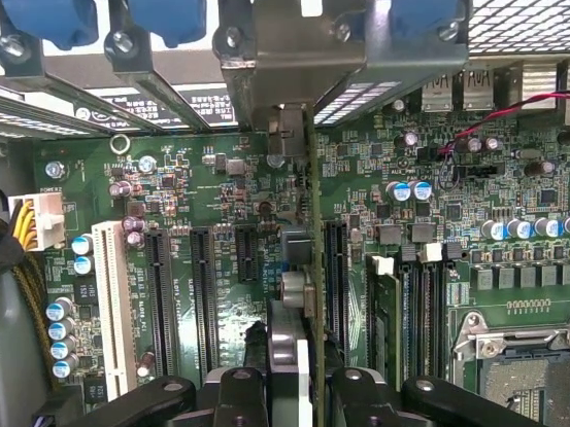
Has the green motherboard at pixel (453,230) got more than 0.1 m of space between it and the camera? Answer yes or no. yes
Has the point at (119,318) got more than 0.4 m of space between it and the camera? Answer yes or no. no
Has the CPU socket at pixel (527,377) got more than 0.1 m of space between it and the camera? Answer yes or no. yes
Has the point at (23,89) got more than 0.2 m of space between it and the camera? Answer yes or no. no
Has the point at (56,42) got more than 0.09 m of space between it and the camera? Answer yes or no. no
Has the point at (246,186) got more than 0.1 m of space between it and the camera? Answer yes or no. yes
